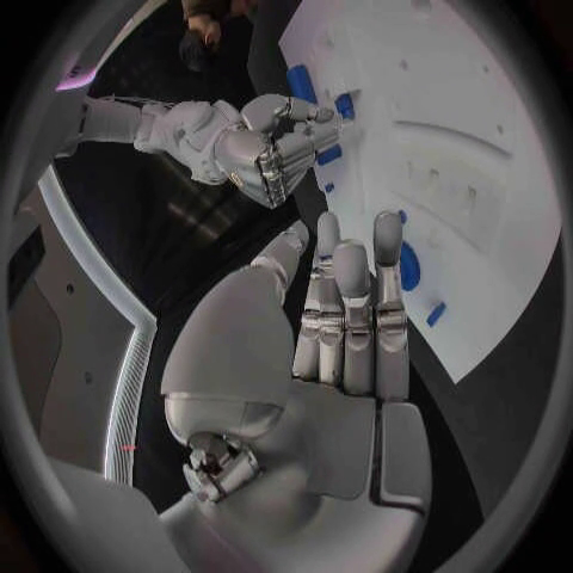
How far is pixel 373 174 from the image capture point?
0.547ft

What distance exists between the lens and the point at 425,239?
5.19 inches

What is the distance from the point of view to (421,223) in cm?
12.8

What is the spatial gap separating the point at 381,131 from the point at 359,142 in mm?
40

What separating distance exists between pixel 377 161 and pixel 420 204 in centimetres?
6.5

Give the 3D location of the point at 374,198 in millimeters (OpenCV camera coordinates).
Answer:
(112, -93, 186)

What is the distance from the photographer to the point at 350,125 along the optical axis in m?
0.158

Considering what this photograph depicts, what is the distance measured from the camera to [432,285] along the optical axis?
0.144 metres

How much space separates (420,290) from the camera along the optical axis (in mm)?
166

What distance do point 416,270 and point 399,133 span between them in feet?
0.395

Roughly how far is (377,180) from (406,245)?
0.071 m

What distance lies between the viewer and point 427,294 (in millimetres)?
155

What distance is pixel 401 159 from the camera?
0.382ft

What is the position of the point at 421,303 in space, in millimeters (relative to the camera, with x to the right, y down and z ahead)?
(174, 18, 171)
